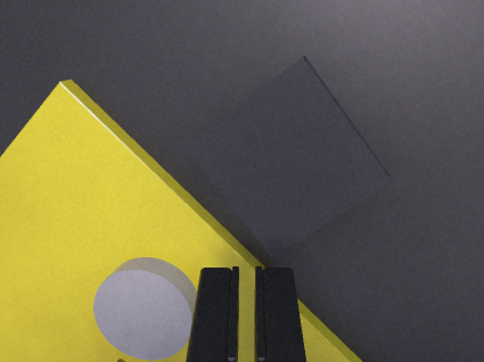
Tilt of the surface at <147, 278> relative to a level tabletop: 1 deg
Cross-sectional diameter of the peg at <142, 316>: 4.0cm
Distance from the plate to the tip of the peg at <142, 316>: 1.1cm
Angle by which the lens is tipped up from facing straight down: 21 deg
